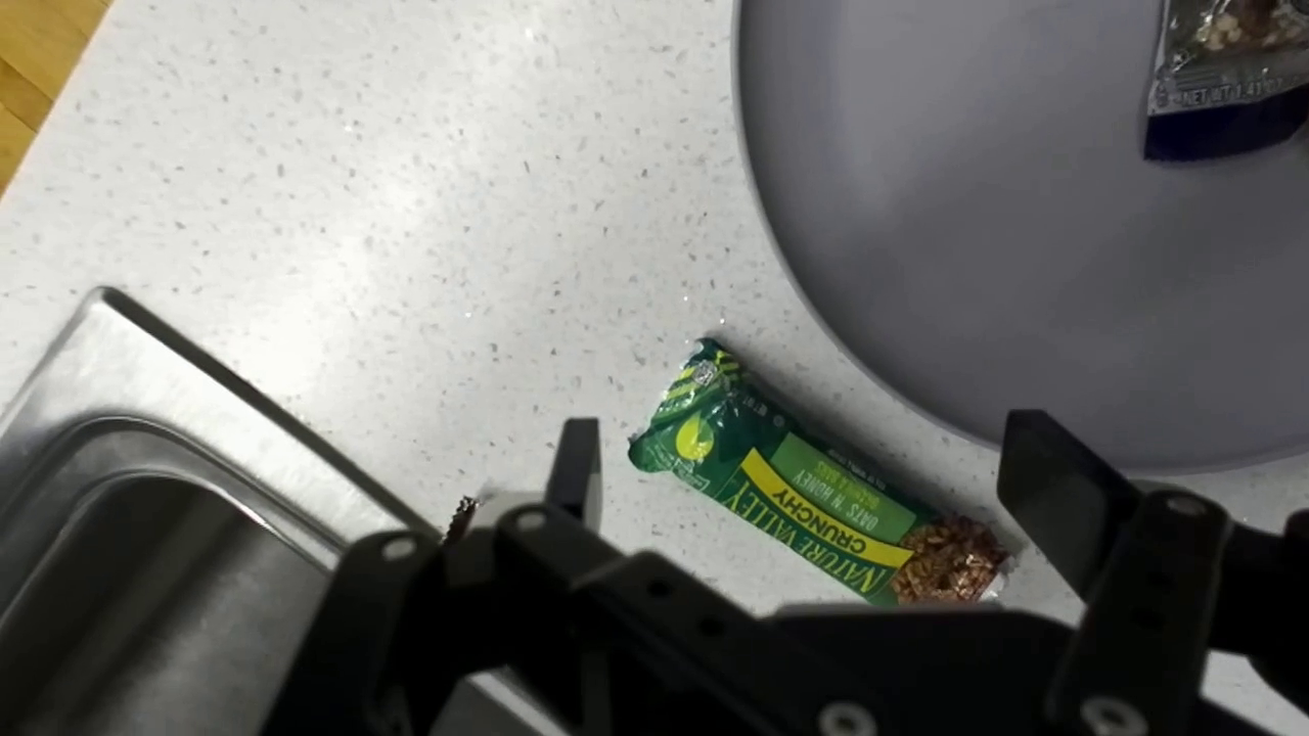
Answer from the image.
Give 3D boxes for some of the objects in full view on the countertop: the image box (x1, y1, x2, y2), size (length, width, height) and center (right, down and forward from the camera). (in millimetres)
green granola bar: [629, 338, 1006, 605]; [128, 46, 27]; [58, 43, 259] mm

